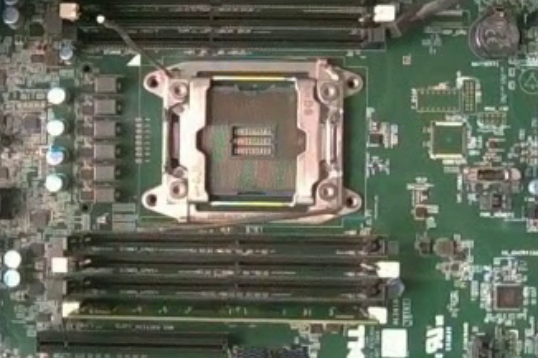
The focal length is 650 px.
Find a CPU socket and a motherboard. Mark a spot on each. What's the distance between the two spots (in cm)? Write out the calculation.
CPU socket: at (254, 127), depth ≈ 30.7 cm
Motherboard: at (210, 162), depth ≈ 30.7 cm
Difference in the image plane ≈ 2.7 cm
Depth difference = 30.7 - 30.7 = 0.0 cm
Distance = √(difference in the image plane² + depth difference²) = √(2.7² + 0.0²) = 2.7 cm
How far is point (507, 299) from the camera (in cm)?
30.5
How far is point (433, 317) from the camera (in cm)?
30.7
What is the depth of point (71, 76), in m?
0.312
